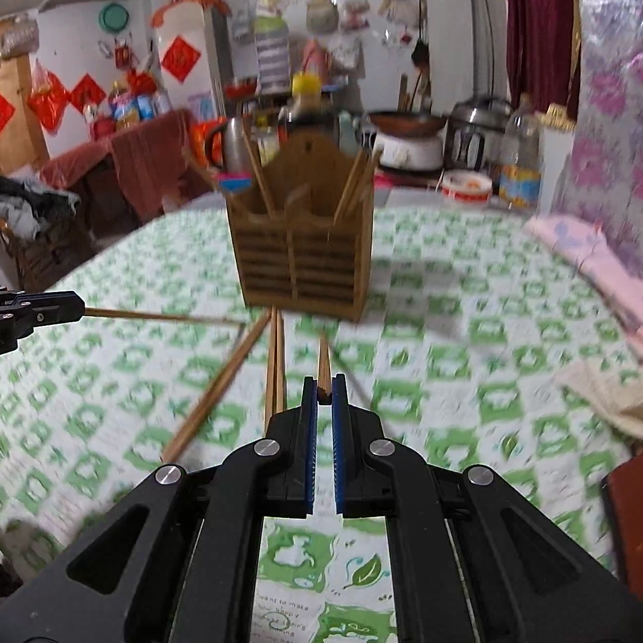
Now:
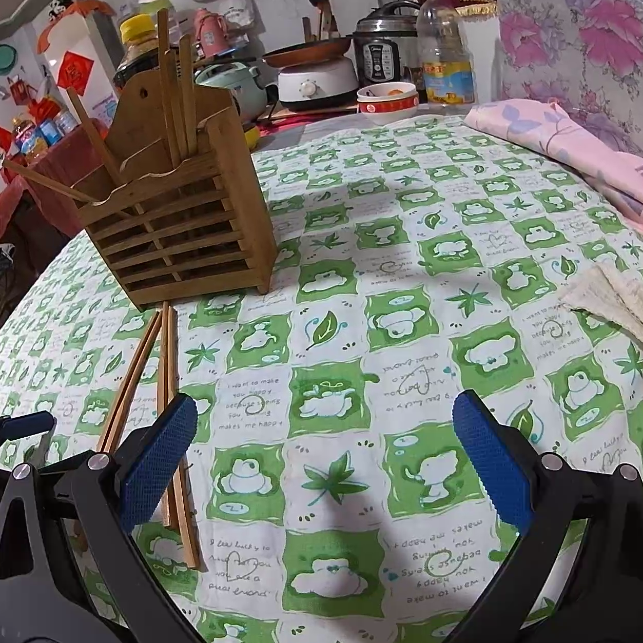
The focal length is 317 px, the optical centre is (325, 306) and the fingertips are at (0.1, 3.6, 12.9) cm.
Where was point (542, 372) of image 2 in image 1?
[529, 417]
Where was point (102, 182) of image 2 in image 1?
[252, 200]
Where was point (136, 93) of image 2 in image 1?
[301, 144]
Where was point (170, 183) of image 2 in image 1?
[323, 229]
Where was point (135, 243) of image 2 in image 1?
[271, 258]
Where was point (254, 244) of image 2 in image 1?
[362, 289]
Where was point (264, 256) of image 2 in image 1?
[362, 299]
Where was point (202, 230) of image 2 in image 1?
[331, 268]
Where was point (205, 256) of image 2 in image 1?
[323, 286]
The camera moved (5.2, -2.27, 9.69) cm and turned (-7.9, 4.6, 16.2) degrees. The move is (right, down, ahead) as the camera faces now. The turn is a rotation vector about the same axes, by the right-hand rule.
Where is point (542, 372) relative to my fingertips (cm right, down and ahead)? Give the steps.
Match in image 1: (529, 417)
Lens distortion: large, but it has little effect on this depth
Corrected for the turn = (529, 417) rotated by (7.9, -4.6, -16.2) degrees = (505, 314)
Disparity in y = 314 - 372 = -58 px
Pixels from centre = 314 - 306 = 8 px
Depth = (focal length * move down - pixels from centre * move ahead) / disparity = (317 * (-2.27) - 8 * 9.69) / (-58) = (-719.59 - 77.52) / (-58) = -797.11 / (-58) = 13.7 cm
Right of the camera: about 11.5 cm
Down from the camera: about 3.6 cm
From the fingertips = (right, down, depth) - fingertips = (11.5, 3.6, 13.7) - (0.1, 3.6, 12.9) = (11.4, 0.0, 0.8) cm
Would closing now pinch that exact spot? no
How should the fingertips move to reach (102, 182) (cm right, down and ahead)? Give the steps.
Match in image 1: (252, 200)
Lens distortion: too large to triangulate
Depth: about 21.3 cm
Right of the camera: about -19.7 cm
Down from the camera: about -10.9 cm
From the fingertips = (right, down, depth) - fingertips = (-19.7, -10.9, 21.3) - (0.1, 3.6, 12.9) = (-19.8, -14.5, 8.4) cm
Would closing now pinch that exact spot? no
